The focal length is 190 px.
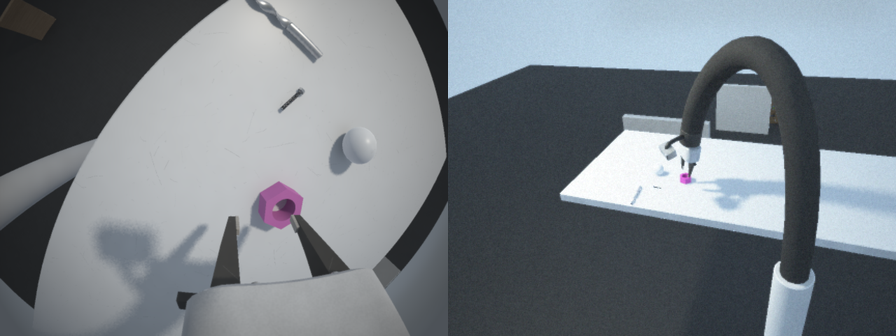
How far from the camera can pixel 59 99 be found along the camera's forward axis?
88.3cm

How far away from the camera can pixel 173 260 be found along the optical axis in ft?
0.648

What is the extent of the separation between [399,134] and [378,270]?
238.4cm

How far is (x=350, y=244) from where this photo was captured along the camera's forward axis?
0.234 m

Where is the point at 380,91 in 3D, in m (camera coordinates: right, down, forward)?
(0.198, -0.097, 0.169)

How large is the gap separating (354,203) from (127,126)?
278 mm

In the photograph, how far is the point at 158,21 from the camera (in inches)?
33.51

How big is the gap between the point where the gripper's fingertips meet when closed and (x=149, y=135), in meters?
0.117

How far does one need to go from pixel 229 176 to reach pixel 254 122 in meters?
0.055

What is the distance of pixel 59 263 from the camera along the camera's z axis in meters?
0.184

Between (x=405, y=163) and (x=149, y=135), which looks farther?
(x=405, y=163)

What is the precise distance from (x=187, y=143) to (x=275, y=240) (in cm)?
14.7

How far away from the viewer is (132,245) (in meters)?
0.186

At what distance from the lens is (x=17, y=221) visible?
1.055 m

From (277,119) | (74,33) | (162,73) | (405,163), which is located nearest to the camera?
(162,73)

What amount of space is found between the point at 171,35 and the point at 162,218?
111.5 centimetres

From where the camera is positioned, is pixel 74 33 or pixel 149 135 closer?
pixel 149 135

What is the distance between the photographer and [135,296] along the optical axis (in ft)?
0.698

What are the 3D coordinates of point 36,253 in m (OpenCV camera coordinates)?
(-2.019, 0.924, 1.181)

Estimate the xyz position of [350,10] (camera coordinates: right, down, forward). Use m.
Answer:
(0.153, -0.190, 0.135)

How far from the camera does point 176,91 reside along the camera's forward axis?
0.487 ft

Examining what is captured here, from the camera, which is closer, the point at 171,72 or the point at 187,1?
the point at 171,72

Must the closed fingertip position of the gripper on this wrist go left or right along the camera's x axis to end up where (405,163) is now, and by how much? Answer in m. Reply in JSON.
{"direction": "right", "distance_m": 0.265}

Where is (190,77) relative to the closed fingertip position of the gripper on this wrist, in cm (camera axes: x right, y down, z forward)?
(-5.8, -11.3, 1.4)

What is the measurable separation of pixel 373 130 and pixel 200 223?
23.4 centimetres

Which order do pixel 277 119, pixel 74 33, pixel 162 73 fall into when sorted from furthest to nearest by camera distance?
pixel 74 33, pixel 277 119, pixel 162 73
